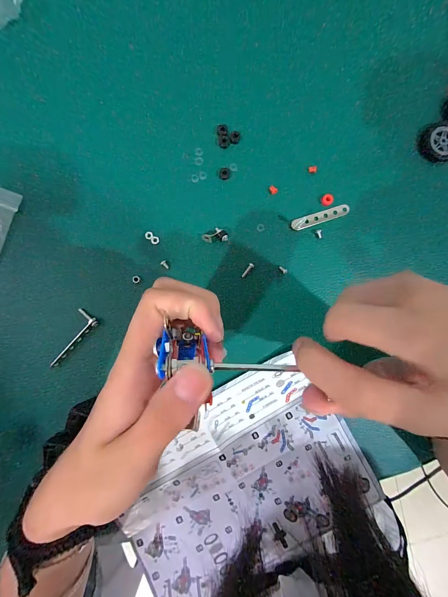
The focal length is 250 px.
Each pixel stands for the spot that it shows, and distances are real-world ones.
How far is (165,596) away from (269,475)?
0.142m

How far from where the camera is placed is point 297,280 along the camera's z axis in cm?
23.9

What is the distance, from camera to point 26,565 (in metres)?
0.145

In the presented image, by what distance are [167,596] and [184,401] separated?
0.269 meters

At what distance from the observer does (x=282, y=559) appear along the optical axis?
235 millimetres

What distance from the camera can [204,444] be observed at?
0.774ft

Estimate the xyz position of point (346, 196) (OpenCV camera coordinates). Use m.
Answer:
(0.120, -0.100, 0.250)

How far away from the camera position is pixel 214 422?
0.238 metres

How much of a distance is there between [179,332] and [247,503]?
224mm

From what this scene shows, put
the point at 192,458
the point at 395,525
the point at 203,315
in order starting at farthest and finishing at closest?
1. the point at 395,525
2. the point at 192,458
3. the point at 203,315

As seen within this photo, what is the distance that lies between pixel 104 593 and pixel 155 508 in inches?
19.54

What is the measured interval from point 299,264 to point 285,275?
0.017 meters

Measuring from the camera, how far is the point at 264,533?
0.793ft

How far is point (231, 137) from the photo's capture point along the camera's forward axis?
0.781 ft

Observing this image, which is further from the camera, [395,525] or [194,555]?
[395,525]

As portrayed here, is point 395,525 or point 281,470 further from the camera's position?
point 395,525

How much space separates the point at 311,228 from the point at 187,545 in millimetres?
322

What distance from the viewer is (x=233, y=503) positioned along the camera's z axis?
24.4 centimetres

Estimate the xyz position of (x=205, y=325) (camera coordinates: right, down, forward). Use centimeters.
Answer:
(-0.9, 1.3, 12.3)

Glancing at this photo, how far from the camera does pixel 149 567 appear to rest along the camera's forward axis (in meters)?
0.236

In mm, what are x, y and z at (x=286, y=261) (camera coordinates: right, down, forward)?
(60, -36, 243)

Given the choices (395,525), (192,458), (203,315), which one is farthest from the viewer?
(395,525)
